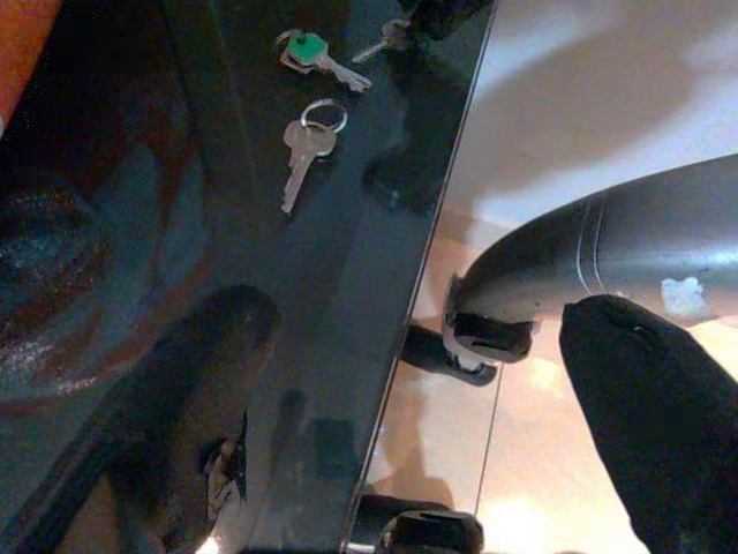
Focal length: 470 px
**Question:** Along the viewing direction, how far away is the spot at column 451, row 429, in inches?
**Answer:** 35.4 in

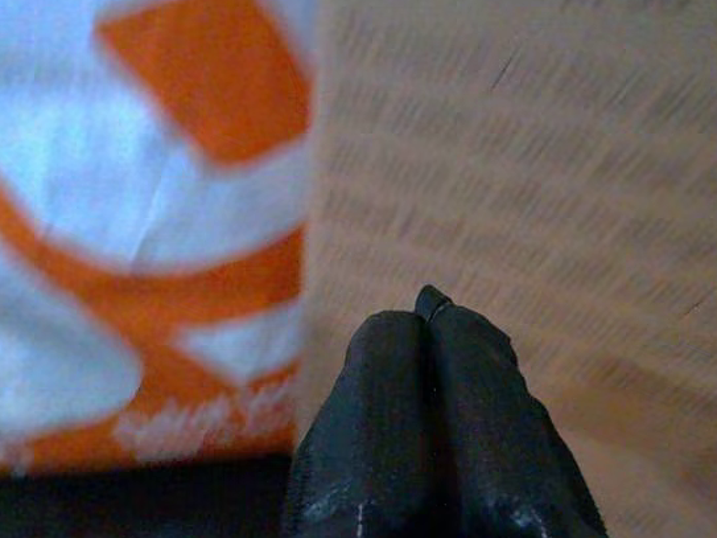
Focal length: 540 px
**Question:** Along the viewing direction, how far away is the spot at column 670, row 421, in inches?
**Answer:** 6.0 in

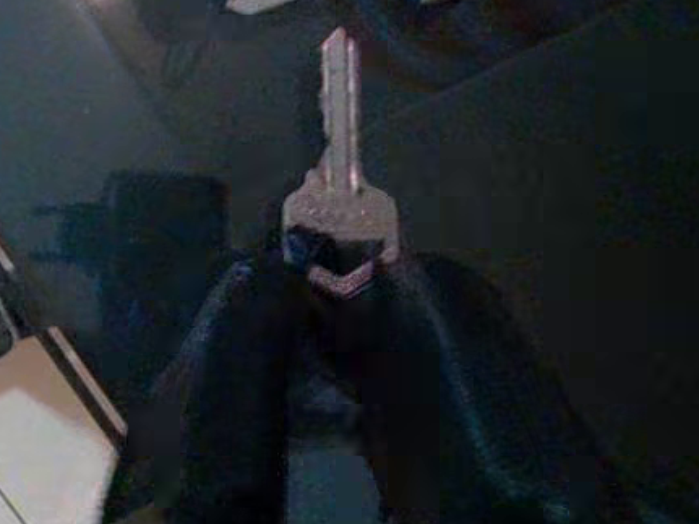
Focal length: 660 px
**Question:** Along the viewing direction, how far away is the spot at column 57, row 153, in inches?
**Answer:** 4.3 in

